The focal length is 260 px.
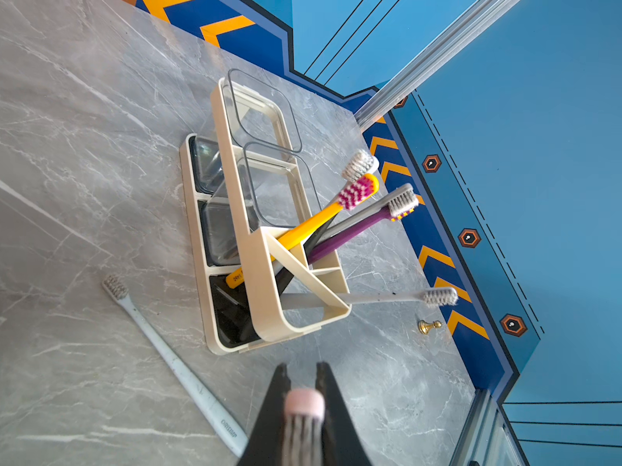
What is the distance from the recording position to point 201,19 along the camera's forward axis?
39.8 centimetres

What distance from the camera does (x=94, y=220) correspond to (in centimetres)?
21.6

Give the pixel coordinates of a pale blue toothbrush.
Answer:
[177,362]

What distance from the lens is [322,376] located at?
0.283 feet

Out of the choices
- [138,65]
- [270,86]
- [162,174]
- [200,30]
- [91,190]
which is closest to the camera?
[91,190]

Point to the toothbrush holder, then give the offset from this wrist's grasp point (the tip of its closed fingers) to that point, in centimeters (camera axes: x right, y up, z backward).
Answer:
(262,258), offset (-3.2, 3.2, -9.1)

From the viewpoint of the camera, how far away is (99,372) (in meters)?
0.184

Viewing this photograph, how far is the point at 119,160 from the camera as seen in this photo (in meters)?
0.248

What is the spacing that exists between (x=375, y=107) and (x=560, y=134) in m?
0.412

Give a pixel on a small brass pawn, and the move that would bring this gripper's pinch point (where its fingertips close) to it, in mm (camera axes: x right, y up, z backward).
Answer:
[427, 326], offset (227, -122, -421)

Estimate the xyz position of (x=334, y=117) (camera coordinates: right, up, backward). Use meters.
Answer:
(0.057, 0.267, -0.640)

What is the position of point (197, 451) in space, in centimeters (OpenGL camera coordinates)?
(-8.9, -16.1, -20.7)

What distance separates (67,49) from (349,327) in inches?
17.52

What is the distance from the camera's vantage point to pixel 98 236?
21.4cm

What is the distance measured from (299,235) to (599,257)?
2.066 ft

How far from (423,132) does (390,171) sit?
12.4 centimetres

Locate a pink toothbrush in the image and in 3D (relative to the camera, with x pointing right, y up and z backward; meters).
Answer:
(304, 403), at (-0.002, -0.044, -0.074)

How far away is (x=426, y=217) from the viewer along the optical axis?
2.307 feet

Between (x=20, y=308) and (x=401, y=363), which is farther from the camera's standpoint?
(x=401, y=363)

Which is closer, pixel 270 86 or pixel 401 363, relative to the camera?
pixel 401 363

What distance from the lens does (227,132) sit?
0.735ft
